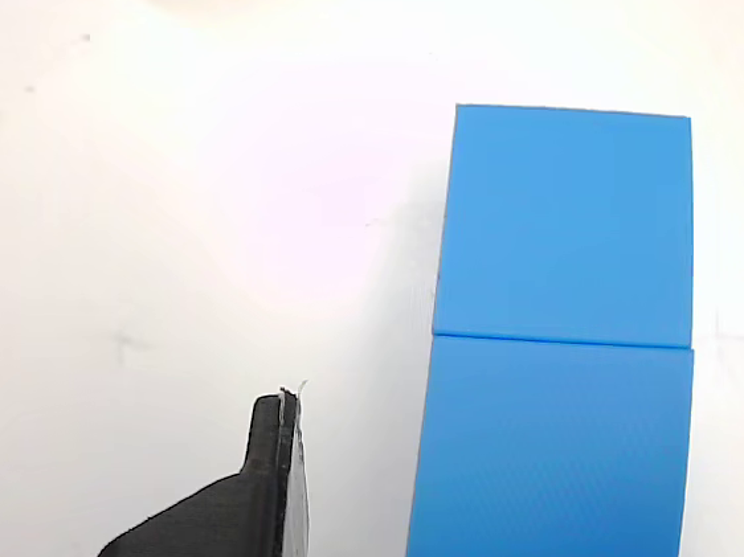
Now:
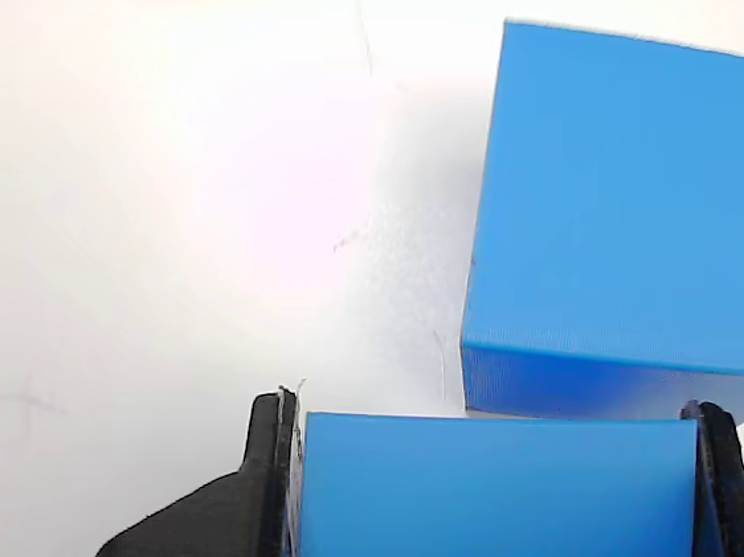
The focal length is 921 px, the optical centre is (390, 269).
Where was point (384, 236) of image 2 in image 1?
[399, 221]
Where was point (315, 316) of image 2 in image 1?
[346, 280]
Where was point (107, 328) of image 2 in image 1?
[191, 290]
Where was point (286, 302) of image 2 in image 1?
[325, 269]
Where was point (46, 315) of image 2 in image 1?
[143, 280]
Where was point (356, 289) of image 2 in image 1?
[377, 260]
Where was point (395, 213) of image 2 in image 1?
[407, 204]
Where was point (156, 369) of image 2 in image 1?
[227, 319]
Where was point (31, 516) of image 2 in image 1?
[126, 431]
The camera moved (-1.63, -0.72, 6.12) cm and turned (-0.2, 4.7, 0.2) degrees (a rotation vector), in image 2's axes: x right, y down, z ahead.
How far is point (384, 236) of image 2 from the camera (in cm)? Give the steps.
Match in image 1: (399, 221)
Lens distortion: small
Corrected for the turn = (399, 221) rotated by (0.2, -4.7, -0.2) degrees = (323, 218)
Shift in x = 323 - 384 = -61 px
Pixels from centre = 323 - 390 = -67 px
Depth = (focal length × move right - pixels from centre × move ahead) / shift = (921 × (-1.63) - (-67) × 6.12) / (-61) = (-1501.23 - (-410.04)) / (-61) = -1091.19 / (-61) = 17.9 cm
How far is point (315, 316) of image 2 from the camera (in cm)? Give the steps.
Match in image 1: (346, 280)
Lens distortion: small
Corrected for the turn = (346, 280) rotated by (0.2, -4.7, -0.2) degrees = (270, 277)
Shift in x = 270 - 315 = -45 px
Pixels from centre = 270 - 390 = -120 px
Depth = (focal length × move right - pixels from centre × move ahead) / shift = (921 × (-1.63) - (-120) × 6.12) / (-45) = (-1501.23 - (-734.4)) / (-45) = -766.83 / (-45) = 17.0 cm
